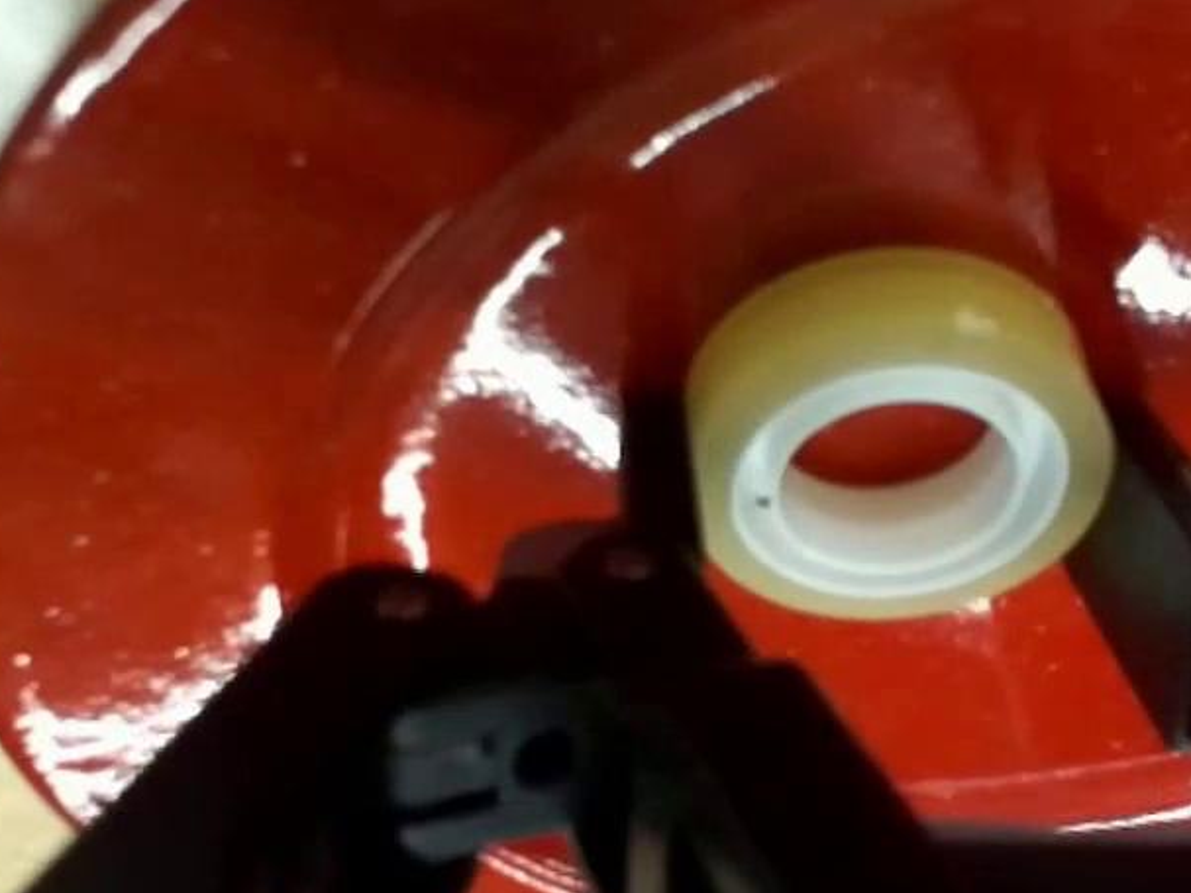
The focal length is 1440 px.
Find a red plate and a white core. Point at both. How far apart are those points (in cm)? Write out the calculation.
Red plate: at (138, 346), depth ≈ 14.9 cm
White core: at (791, 523), depth ≈ 15.9 cm
Offset across the image ≈ 7.1 cm
Depth offset = 15.9 - 14.9 = 1.0 cm
Total distance = √(offset across the image² + depth offset²) = √(7.1² + 1.0²) = 7.2 cm
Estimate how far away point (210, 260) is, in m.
0.142
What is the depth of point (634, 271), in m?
0.151
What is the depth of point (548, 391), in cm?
16.3
